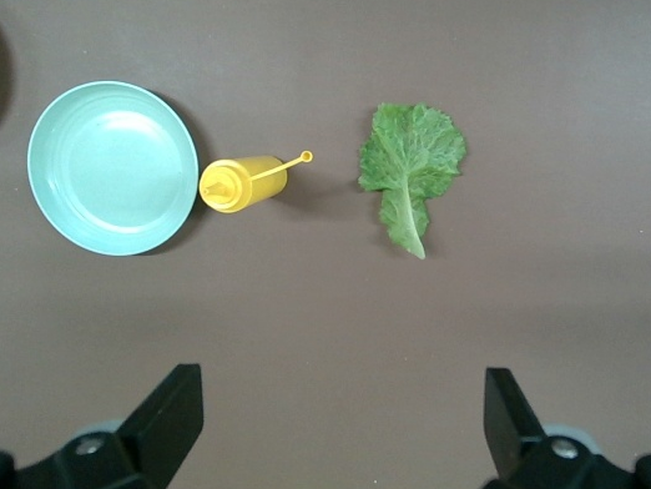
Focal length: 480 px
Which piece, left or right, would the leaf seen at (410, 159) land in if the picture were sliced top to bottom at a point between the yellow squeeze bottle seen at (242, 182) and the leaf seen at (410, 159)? Right
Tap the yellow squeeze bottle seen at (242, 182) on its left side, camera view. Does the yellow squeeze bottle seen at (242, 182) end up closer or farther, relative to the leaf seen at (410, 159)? Closer
